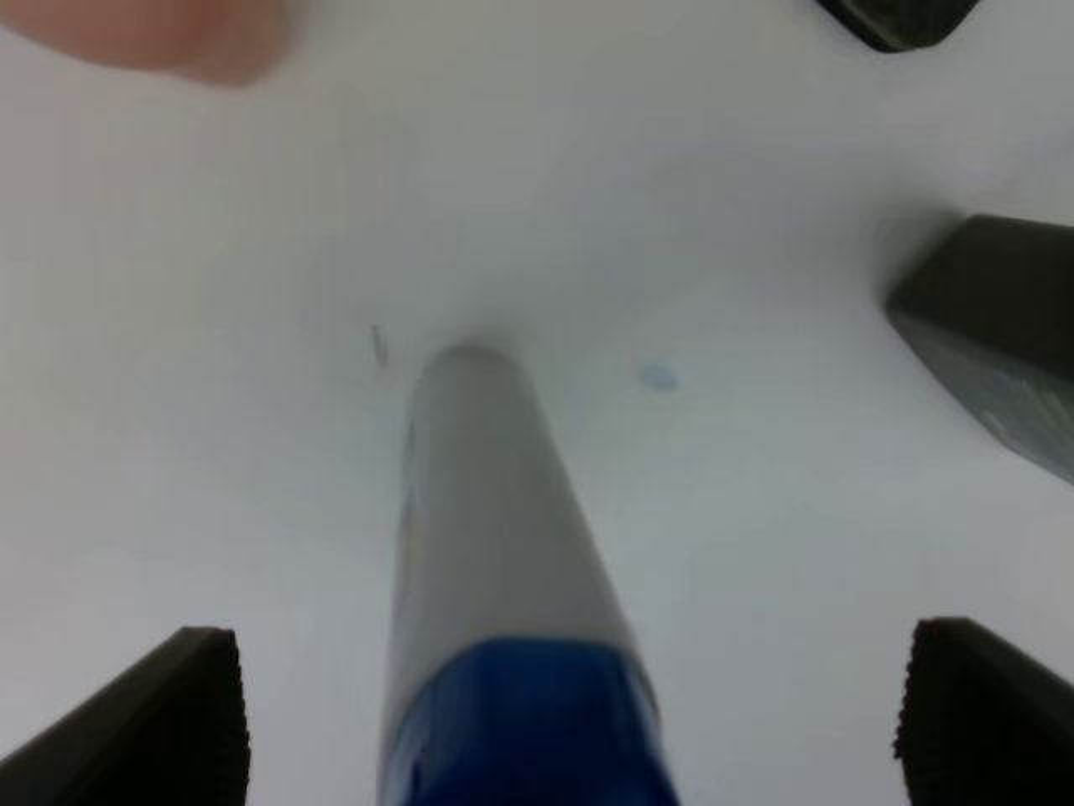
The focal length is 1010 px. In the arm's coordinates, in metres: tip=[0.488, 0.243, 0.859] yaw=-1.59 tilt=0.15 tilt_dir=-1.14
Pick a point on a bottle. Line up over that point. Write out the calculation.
Bottle: pixel (207, 41)
Going straight down, the gripper lands at: (492, 379)
Offset right in the picture ≈ -0.058 m
Offset up in the picture ≈ 0.072 m
Picture right, in the arm's axes = (cos(yaw), sin(yaw)) = (cos(-1.59), sin(-1.59)) = (-0.019, -1.000)
Picture up, in the arm's axes = (-sin(yaw), cos(yaw)) = (1.000, -0.019)
Move = offset right · picture right + offset up · picture up = -0.058 · (-0.019, -1.000) + 0.072 · (1.000, -0.019) = (0.073, 0.057) m
New position = tip + move = (0.488, 0.243) + (0.073, 0.057) = (0.561, 0.300) m
Distance to move = √(0.073² + 0.057²) = 0.093 m
Already lined up (within 0.02 m)? 0.093 ≥ 0.02, so no
